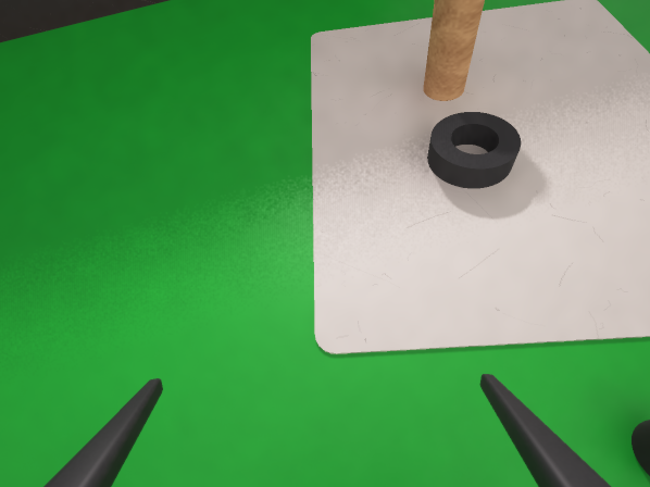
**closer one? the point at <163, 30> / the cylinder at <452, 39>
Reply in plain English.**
The nearer to the camera, of the point at <163, 30> and the cylinder at <452, 39>, is the cylinder at <452, 39>.

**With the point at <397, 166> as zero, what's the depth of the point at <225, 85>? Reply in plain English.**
The extra depth of the point at <225, 85> over the point at <397, 166> is 3.6 in.

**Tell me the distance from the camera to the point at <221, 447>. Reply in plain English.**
The range from the camera to the point at <221, 447> is 7.4 in.

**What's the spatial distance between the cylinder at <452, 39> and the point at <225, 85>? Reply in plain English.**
Measured point to point, the cylinder at <452, 39> and the point at <225, 85> are 8.5 in apart.

